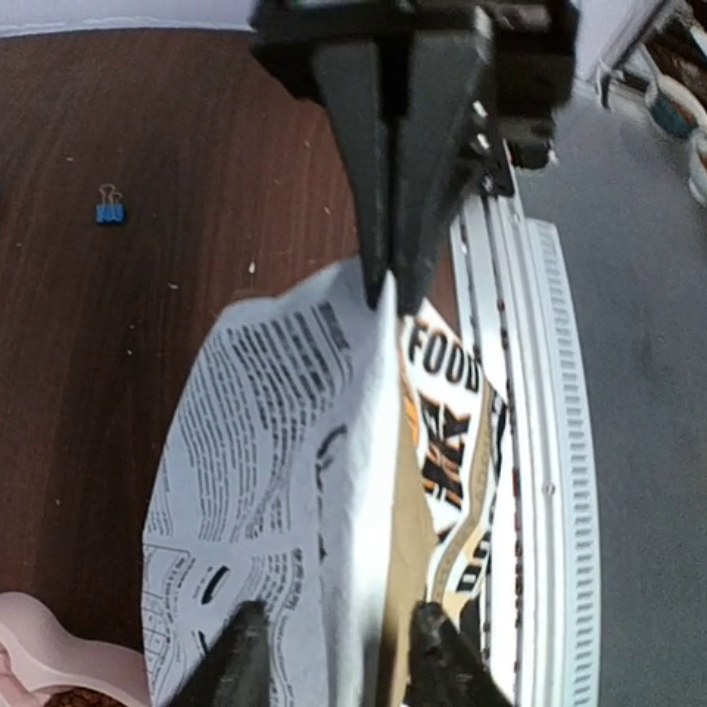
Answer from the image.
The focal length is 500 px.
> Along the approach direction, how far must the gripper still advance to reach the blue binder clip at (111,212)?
About 35.9cm.
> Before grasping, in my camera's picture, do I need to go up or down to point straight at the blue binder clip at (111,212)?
Up.
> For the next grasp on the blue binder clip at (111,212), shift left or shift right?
Left.
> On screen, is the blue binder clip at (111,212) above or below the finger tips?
Above.
